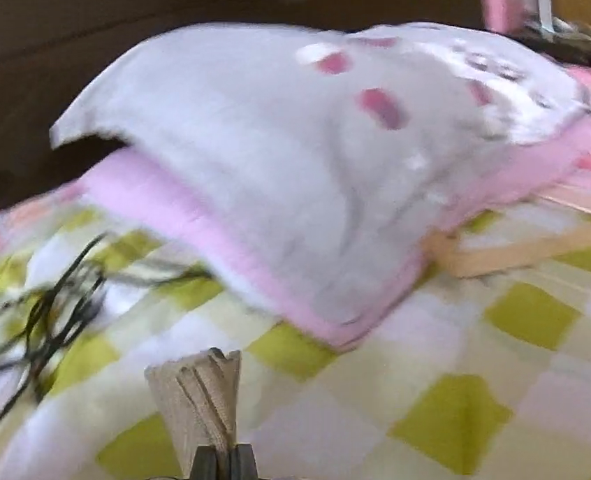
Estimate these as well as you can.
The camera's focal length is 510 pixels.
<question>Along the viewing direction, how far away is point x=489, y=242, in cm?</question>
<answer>41.0 centimeters.</answer>
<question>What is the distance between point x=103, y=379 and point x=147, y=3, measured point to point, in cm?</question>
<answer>52.4 centimeters.</answer>
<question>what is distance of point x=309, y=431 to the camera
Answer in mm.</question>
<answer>257 millimeters.</answer>
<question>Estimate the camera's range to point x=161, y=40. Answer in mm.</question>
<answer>460 millimeters.</answer>
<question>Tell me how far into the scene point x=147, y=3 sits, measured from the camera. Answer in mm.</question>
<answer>626 millimeters.</answer>
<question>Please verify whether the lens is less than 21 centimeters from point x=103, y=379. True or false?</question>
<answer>False.</answer>
